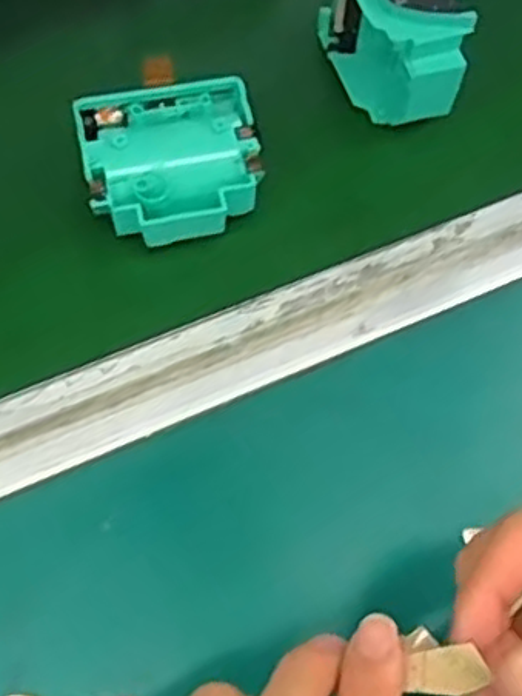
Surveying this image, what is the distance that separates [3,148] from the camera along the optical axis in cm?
42.4

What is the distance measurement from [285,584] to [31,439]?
0.151 metres

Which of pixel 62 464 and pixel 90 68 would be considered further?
pixel 90 68

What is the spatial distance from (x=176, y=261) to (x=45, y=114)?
0.331 feet

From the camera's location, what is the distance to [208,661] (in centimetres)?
42.5

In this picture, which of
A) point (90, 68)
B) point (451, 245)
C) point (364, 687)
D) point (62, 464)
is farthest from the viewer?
point (90, 68)

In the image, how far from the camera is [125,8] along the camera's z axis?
46.8 centimetres

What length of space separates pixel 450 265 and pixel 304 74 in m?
0.124

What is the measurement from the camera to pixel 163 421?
37.6cm

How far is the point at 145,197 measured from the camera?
37.6cm

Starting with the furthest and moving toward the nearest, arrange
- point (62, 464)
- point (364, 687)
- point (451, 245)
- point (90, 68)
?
1. point (90, 68)
2. point (451, 245)
3. point (62, 464)
4. point (364, 687)

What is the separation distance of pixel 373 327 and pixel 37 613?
19.2 cm

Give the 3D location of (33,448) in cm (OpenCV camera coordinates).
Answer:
(-9.1, 4.0, 36.6)

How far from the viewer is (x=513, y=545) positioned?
25.5 cm

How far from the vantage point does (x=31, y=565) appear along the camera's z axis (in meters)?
0.397

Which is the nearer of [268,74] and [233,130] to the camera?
[233,130]

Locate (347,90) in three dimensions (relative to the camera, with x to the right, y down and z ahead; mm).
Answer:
(43, -129, 442)

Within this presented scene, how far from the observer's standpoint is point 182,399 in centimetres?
37.8

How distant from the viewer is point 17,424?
0.370 meters

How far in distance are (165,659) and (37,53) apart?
0.302m

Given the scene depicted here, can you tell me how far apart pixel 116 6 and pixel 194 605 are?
0.306 metres

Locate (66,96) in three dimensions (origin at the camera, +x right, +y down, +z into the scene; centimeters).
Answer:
(-9.5, -12.5, 44.3)

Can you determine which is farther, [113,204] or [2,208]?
[2,208]
